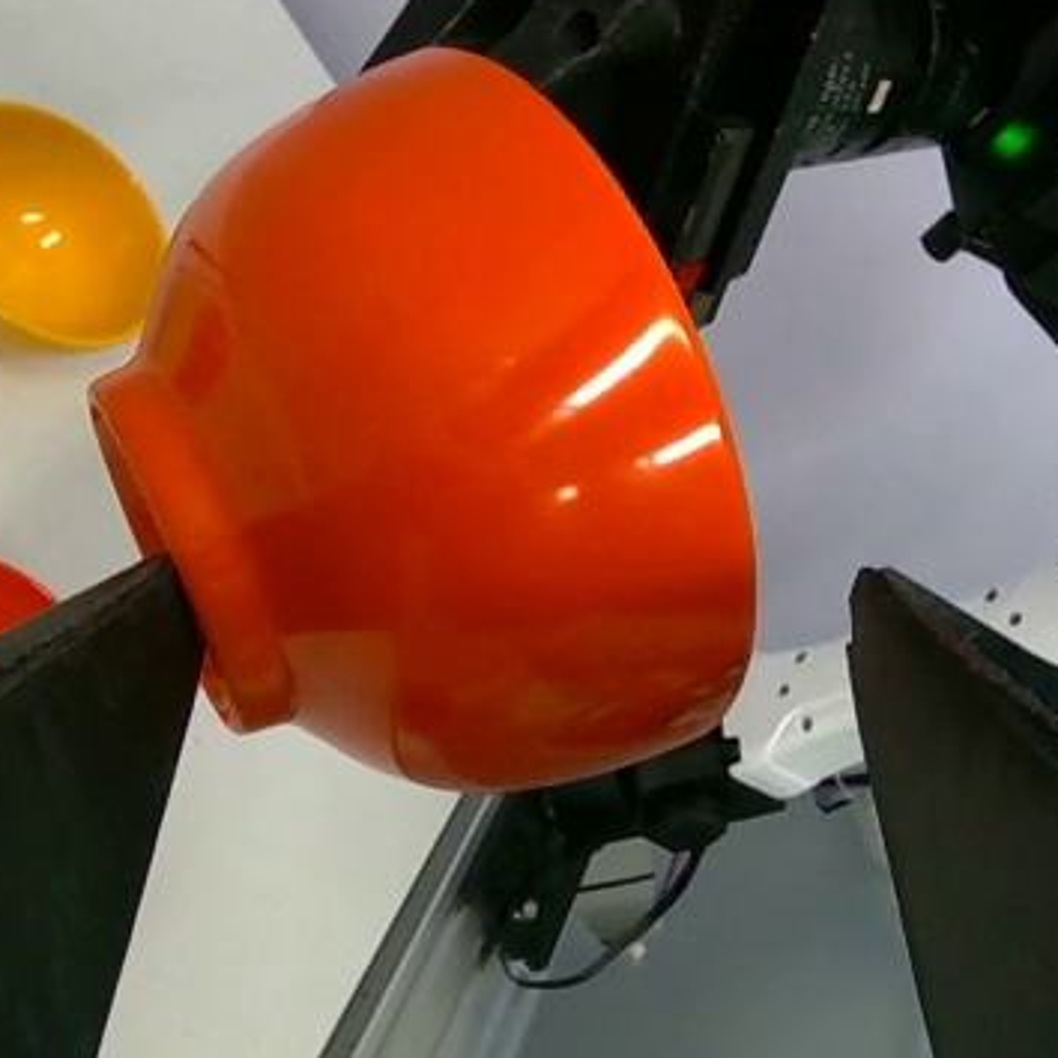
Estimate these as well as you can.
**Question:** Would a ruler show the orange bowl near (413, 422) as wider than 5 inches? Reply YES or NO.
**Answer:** NO.

